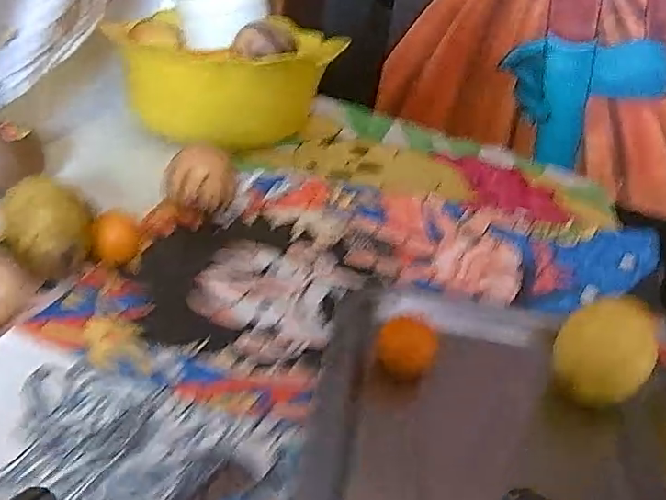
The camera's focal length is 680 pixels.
Q: check: width of the small orange seen at (408, 344) < 0.08 meters?
A: yes
Q: Judging from the image, how far is the small orange seen at (408, 344) from the green-yellow fruit seen at (606, 348)? (in meters)
A: 0.105
Q: Give me the range from the camera to the small orange seen at (408, 344). (in meters)
A: 0.344
